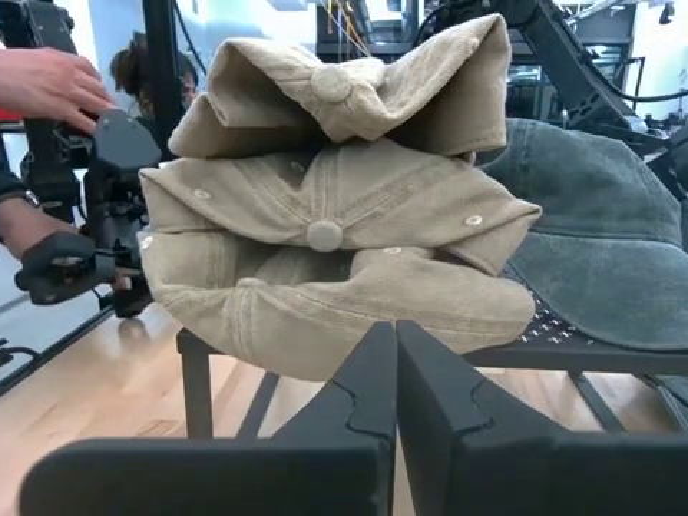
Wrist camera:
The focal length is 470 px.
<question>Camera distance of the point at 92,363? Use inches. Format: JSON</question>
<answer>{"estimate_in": 19.1}</answer>
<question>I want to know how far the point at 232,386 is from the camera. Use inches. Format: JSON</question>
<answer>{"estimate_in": 17.3}</answer>
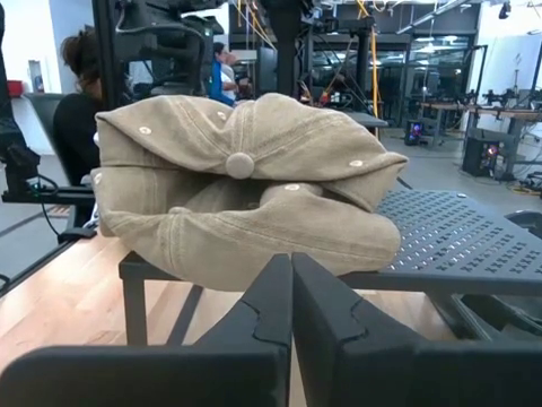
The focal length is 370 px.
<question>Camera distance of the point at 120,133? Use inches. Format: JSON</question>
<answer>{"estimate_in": 9.5}</answer>
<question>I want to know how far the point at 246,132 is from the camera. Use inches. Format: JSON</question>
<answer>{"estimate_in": 9.3}</answer>
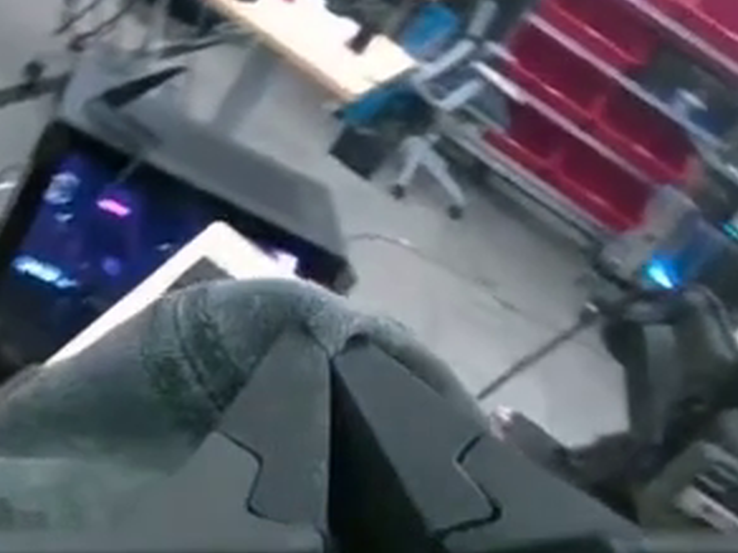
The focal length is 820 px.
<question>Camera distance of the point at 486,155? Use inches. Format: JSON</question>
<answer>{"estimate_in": 164.8}</answer>
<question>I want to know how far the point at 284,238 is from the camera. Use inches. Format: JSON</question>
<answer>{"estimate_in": 51.1}</answer>
